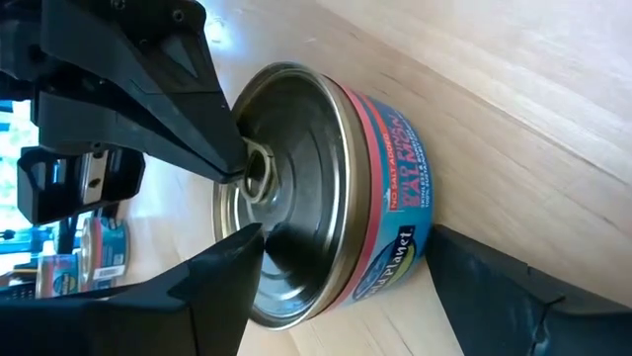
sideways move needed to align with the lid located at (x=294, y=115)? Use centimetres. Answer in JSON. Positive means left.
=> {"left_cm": 1.8}
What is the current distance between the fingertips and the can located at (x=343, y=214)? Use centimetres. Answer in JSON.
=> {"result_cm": 3.0}
